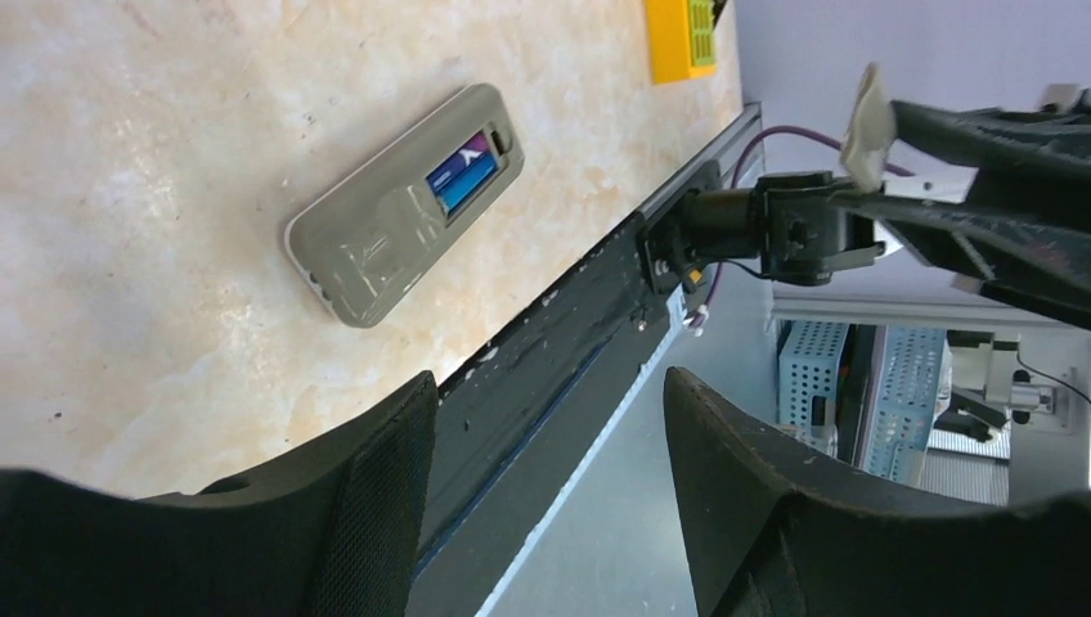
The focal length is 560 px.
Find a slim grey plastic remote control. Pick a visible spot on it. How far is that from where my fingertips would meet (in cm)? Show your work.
Where the fingertips would meet: pixel (554, 381), depth ≈ 14.9 cm
Slim grey plastic remote control: pixel (400, 205), depth ≈ 21.7 cm
Forward = object depth − fingertip depth = 21.7 − 14.9 = 6.8 cm
Right of the fingertips ≈ -6.0 cm
Down from the fingertips ≈ -6.0 cm
Straight-line distance = √(forward² + right² + down²) = √(6.8² + (-6.0)² + (-6.0)²) = 10.9 cm
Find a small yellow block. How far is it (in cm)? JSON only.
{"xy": [681, 32], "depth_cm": 42.9}
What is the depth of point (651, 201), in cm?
46.5
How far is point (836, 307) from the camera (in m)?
0.795
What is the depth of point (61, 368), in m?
0.149
